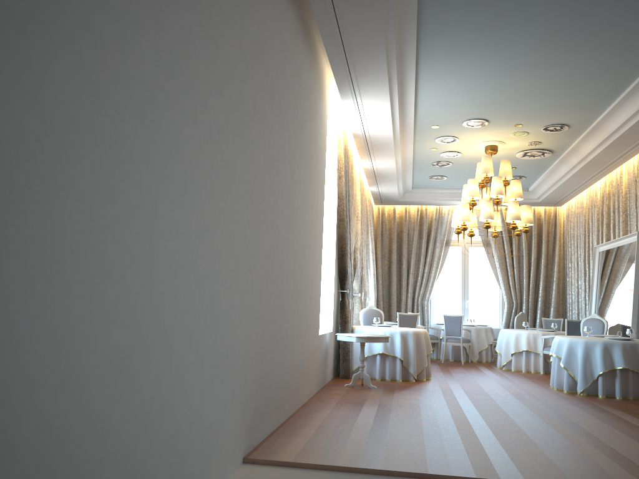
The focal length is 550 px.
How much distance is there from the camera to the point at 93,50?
2.11 m

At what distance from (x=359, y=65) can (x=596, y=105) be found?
13.3ft

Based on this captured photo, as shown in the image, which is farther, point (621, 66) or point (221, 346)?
point (621, 66)

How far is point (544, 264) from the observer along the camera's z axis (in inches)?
574

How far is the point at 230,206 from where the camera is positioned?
12.3 ft

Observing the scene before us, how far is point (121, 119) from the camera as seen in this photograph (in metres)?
2.32

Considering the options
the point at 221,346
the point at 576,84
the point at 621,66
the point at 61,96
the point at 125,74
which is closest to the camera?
the point at 61,96

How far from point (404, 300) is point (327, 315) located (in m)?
6.41

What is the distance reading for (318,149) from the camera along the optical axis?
23.8 ft

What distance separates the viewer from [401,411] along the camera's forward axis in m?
6.31

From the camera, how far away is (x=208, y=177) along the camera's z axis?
10.9ft

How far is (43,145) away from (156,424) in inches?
59.3

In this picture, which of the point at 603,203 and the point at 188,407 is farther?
the point at 603,203

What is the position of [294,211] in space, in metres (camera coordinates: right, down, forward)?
(-0.26, -0.29, 5.85)

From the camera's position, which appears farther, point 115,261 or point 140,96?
point 140,96

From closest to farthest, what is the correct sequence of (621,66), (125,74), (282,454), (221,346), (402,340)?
(125,74) → (221,346) → (282,454) → (621,66) → (402,340)

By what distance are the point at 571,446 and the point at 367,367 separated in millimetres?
4408

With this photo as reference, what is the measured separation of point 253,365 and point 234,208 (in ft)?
4.41

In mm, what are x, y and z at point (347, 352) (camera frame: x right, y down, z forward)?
(460, 1868, 9176)

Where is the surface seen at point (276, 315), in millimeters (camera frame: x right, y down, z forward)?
(-401, 700, 5113)

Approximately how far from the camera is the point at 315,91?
22.8 feet

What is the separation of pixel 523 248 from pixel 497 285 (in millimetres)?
1235

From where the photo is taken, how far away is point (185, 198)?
300 cm
